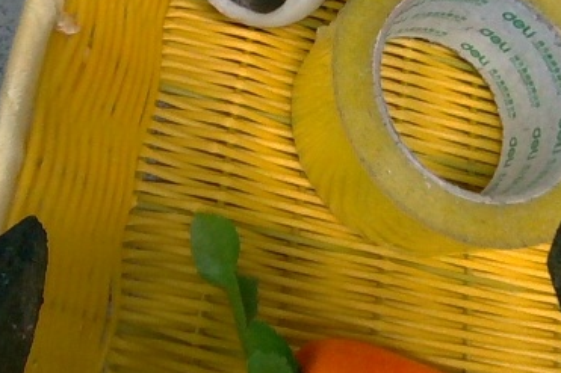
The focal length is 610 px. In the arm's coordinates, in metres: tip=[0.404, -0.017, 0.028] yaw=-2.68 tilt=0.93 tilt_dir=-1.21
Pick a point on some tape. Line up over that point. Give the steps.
Tape: at (474, 0)
Spot straight below the gripper: (211, 314)
Error right in the picture ≈ 0.089 m
Error up in the picture ≈ 0.109 m
Picture right, in the arm's axes = (cos(yaw), sin(yaw)) = (cos(-2.68), sin(-2.68)) = (-0.895, -0.445)
Picture up, in the arm's axes = (-sin(yaw), cos(yaw)) = (0.445, -0.895)
Move = error right · picture right + error up · picture up = 0.089 · (-0.895, -0.445) + 0.109 · (0.445, -0.895) = (-0.031, -0.137) m
Target = tip + move = (0.404, -0.017) + (-0.031, -0.137) = (0.373, -0.154) m
Length of the move = √((-0.031)² + (-0.137)²) = 0.140 m
Lined up before moving (within 0.02 m)? 0.140 ≥ 0.02, so no
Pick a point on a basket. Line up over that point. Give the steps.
Basket: at (144, 106)
Spot straight below the gripper: (211, 314)
Error right in the picture ≈ -0.029 m
Error up in the picture ≈ 0.072 m
Picture right, in the arm's axes = (cos(yaw), sin(yaw)) = (cos(-2.68), sin(-2.68)) = (-0.895, -0.445)
Picture up, in the arm's axes = (-sin(yaw), cos(yaw)) = (0.445, -0.895)
Move = error right · picture right + error up · picture up = -0.029 · (-0.895, -0.445) + 0.072 · (0.445, -0.895) = (0.058, -0.052) m
Target = tip + move = (0.404, -0.017) + (0.058, -0.052) = (0.462, -0.069) m
Length of the move = √(0.058² + (-0.052)²) = 0.078 m
Lined up before moving (within 0.02 m)? 0.078 ≥ 0.02, so no
